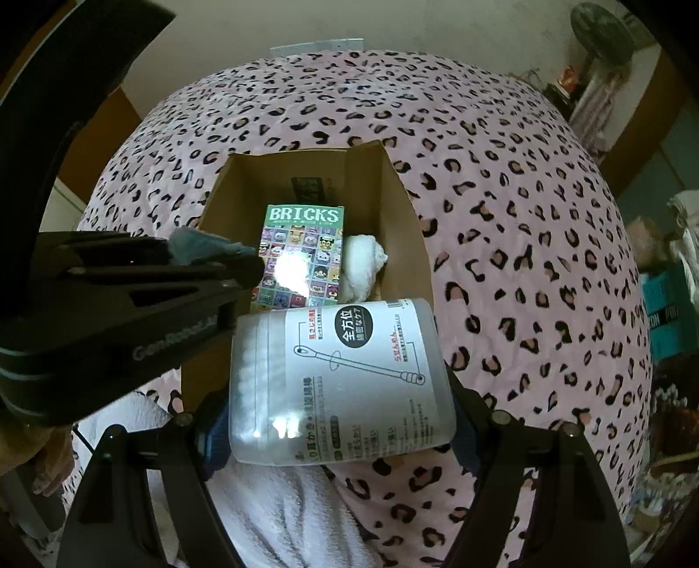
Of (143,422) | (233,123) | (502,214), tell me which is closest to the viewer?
(143,422)

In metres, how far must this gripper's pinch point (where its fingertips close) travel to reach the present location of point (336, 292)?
0.113

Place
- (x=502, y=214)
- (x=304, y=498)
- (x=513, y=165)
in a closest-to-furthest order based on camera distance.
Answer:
(x=304, y=498) → (x=502, y=214) → (x=513, y=165)

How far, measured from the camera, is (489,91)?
0.501 meters

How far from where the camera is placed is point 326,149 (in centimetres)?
20.3

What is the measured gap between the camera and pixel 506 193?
368 millimetres

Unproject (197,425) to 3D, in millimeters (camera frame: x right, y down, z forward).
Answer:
(-46, 43, 69)

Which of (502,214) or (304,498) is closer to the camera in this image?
(304,498)

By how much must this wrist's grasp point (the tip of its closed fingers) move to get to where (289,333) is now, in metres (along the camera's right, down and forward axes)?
(-0.020, -0.021, -0.032)

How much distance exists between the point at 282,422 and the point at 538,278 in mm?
397

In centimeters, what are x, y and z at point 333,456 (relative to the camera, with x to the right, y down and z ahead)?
(-0.3, 5.3, 7.5)

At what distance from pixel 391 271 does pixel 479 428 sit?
8.69 inches

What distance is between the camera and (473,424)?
0.069 m

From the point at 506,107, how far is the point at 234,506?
89.9 centimetres

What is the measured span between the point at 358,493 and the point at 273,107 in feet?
2.284

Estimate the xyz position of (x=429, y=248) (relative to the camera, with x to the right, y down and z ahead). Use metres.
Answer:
(0.117, -0.058, 0.346)

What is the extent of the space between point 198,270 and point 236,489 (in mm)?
238

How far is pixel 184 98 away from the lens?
2.019 ft

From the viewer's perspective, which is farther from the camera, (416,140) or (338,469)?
(416,140)

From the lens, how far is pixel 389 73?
1.786ft

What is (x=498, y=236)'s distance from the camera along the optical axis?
0.345 metres

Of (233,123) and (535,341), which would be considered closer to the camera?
(535,341)

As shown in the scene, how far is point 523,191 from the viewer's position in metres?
0.369

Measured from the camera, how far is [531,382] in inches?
11.14

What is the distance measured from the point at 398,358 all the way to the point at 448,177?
38.9 centimetres

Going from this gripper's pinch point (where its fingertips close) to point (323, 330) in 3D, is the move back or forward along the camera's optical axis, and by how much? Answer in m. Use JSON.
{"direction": "back", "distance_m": 0.032}

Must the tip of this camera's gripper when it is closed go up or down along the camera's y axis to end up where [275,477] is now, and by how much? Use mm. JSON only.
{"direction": "down", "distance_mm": 146}
